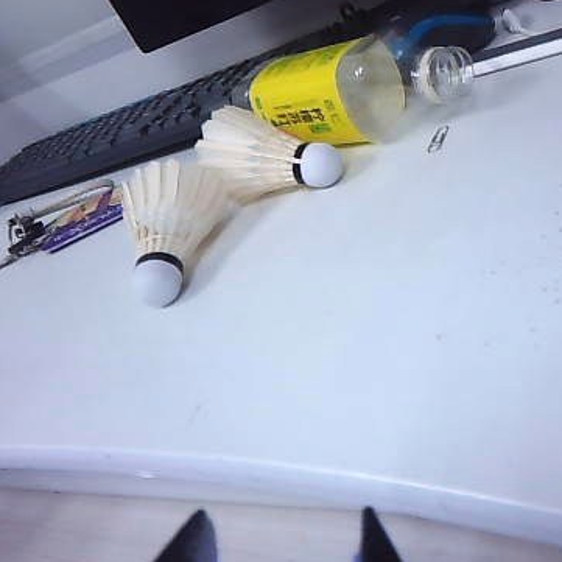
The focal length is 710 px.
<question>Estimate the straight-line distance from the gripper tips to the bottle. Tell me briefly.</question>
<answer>roughly 35.0 cm</answer>
